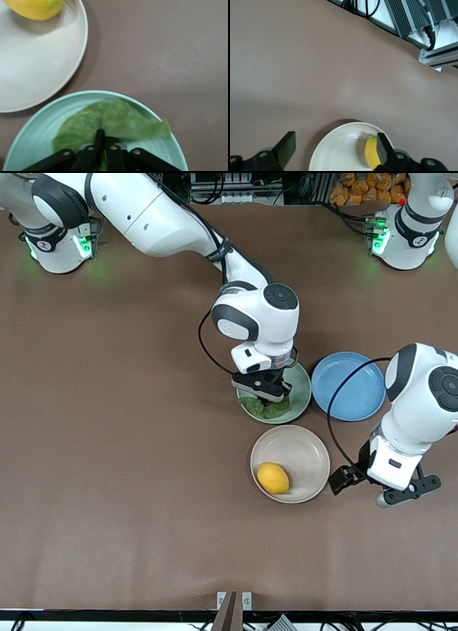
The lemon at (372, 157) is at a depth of 28 centimetres.
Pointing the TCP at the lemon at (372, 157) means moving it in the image down.
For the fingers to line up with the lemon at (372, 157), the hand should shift 7 centimetres to the right.
